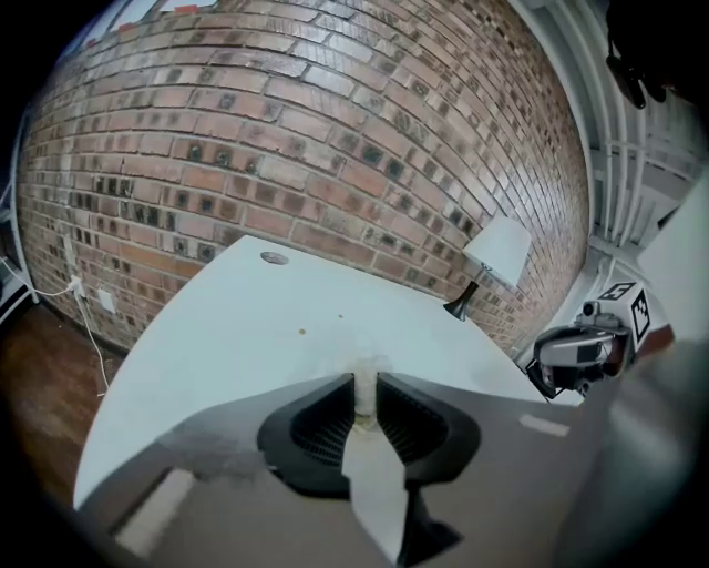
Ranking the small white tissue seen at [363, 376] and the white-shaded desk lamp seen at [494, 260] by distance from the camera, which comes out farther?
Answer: white-shaded desk lamp
